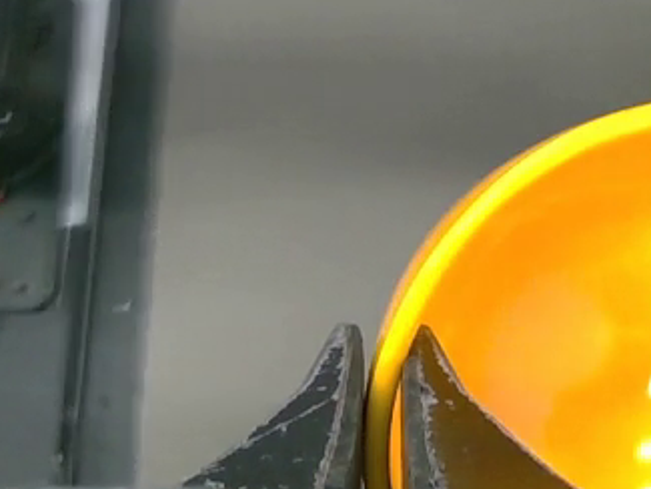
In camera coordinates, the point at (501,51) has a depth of 473 millimetres.
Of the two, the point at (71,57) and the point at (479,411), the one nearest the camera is the point at (479,411).
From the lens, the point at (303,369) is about 433 millimetres away.
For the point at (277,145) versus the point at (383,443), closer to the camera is the point at (383,443).
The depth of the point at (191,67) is 478 millimetres.
